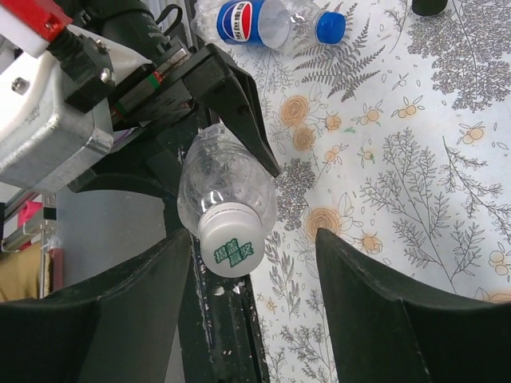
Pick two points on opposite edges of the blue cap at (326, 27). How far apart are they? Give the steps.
Actual size ≈ 3.1 cm
Edges: (316, 27), (345, 27)
Size in pixels = 345 − 316 = 29 px
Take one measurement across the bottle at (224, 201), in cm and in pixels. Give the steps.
Actual size ≈ 6.3 cm
Edges: (184, 225), (269, 177)
Size in pixels = √((269 − 184)² + (225 − 177)²) = 98 px
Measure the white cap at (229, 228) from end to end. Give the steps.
Actual size ≈ 3.5 cm
Edges: (226, 202), (237, 276)
Size in pixels = √((237 − 226)² + (276 − 202)²) = 75 px
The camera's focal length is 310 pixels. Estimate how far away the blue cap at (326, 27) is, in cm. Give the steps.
Distance = focal length × actual size / size in pixels = 310 × 3.1 / 29 = 33.1 cm
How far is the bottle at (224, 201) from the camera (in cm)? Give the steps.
Distance = focal length × actual size / size in pixels = 310 × 6.3 / 98 = 19.9 cm
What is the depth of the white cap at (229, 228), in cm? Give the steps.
Distance = focal length × actual size / size in pixels = 310 × 3.5 / 75 = 14.5 cm
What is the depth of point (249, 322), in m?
0.384
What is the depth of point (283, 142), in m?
0.387
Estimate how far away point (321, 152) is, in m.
0.355
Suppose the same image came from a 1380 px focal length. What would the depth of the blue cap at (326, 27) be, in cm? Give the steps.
Distance = focal length × actual size / size in pixels = 1380 × 3.1 / 29 = 147.5 cm
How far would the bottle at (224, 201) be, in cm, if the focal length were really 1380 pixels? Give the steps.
Distance = focal length × actual size / size in pixels = 1380 × 6.3 / 98 = 88.7 cm
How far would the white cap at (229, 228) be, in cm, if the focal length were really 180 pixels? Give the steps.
Distance = focal length × actual size / size in pixels = 180 × 3.5 / 75 = 8.4 cm
